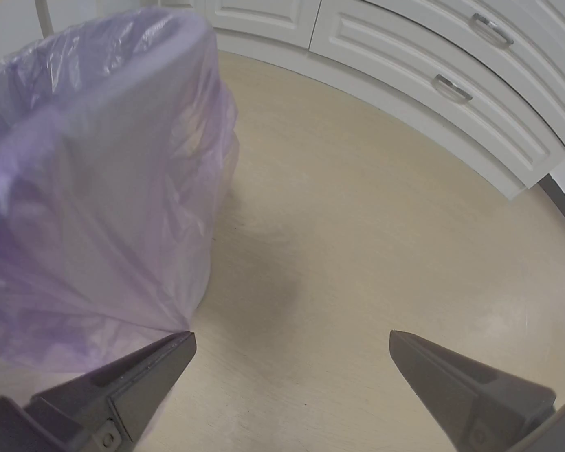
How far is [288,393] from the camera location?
0.194m

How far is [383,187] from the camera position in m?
0.375

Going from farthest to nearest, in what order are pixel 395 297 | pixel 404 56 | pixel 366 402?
1. pixel 404 56
2. pixel 395 297
3. pixel 366 402

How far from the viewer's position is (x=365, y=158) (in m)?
0.410

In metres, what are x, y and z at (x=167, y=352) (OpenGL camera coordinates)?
(-0.044, -0.047, -0.067)

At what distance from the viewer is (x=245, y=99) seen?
458 millimetres

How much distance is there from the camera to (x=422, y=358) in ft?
0.203

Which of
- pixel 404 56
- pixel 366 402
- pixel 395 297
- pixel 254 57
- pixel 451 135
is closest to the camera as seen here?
pixel 366 402

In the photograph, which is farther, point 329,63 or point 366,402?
point 329,63

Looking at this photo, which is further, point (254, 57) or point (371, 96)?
point (254, 57)

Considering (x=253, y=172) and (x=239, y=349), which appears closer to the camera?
(x=239, y=349)

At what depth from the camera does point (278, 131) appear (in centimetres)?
40.8

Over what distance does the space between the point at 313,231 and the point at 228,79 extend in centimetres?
49.4

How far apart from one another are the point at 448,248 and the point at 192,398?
460 millimetres

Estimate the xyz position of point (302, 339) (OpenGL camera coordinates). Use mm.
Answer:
(23, -132, -228)

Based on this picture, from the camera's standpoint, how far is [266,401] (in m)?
0.187

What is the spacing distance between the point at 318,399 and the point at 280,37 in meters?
0.818

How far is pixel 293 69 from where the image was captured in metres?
0.578

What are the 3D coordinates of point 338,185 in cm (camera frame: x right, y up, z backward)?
(9.7, 7.0, -35.6)

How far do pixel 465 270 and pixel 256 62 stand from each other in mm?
804

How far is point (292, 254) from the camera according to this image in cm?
28.0

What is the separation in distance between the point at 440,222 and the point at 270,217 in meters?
0.335

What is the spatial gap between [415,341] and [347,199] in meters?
0.293
